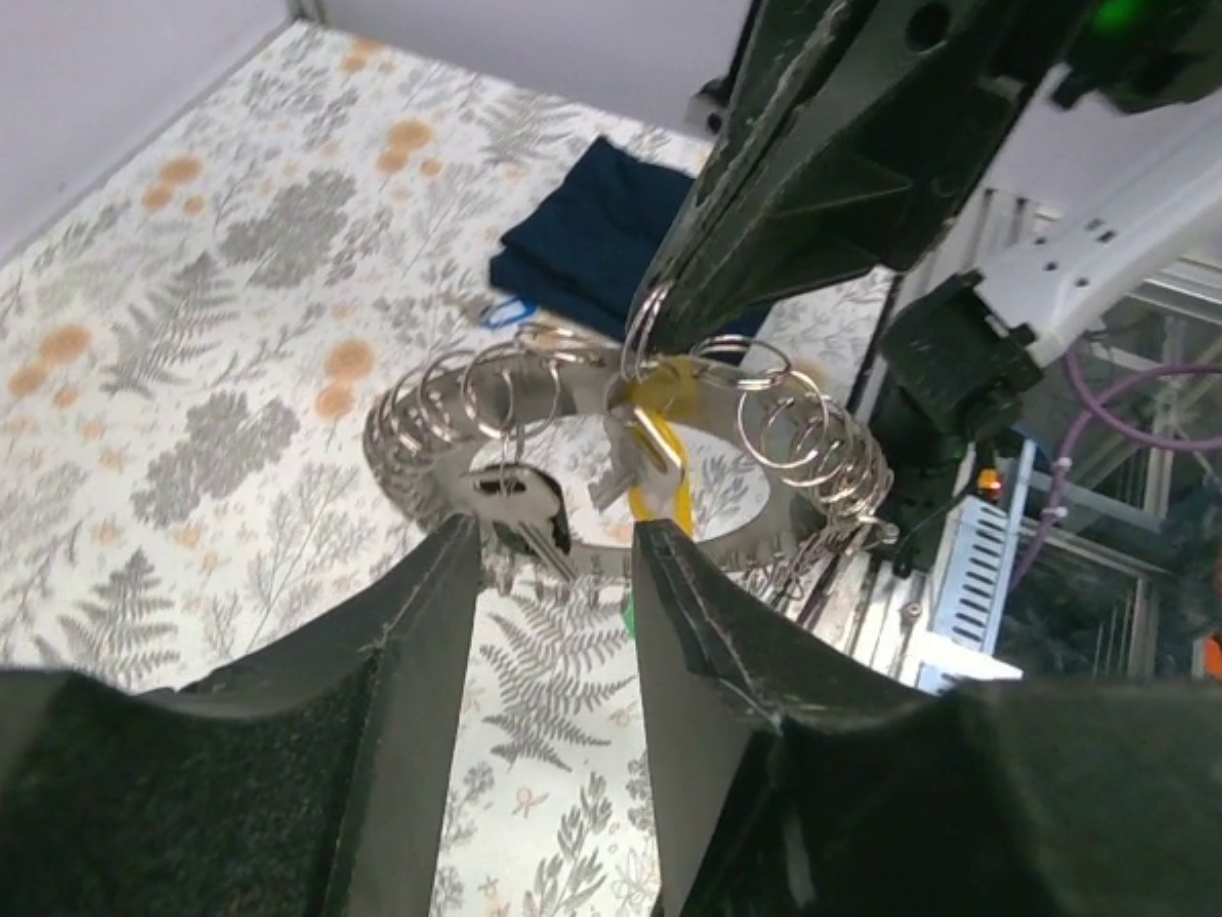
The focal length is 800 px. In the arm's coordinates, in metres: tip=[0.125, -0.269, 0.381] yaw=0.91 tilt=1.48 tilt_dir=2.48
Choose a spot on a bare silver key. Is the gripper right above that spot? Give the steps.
Bare silver key: pixel (517, 497)
Spot straight below the gripper: (547, 835)
Gap right in the image ≈ -0.008 m
Gap up in the image ≈ 0.024 m
Image right, in the arm's axes = (cos(yaw), sin(yaw)) = (cos(0.91), sin(0.91)) = (0.614, 0.790)
Image up, in the arm's axes = (-sin(yaw), cos(yaw)) = (-0.790, 0.614)
Move = gap right · image right + gap up · image up = -0.008 · (0.614, 0.790) + 0.024 · (-0.790, 0.614) = (-0.024, 0.008) m
Target = tip + move = (0.125, -0.269) + (-0.024, 0.008) = (0.101, -0.261) m
Distance to move = √((-0.024)² + 0.008²) = 0.025 m
Lined up (within 0.02 m)? 0.025 ≥ 0.02, so no
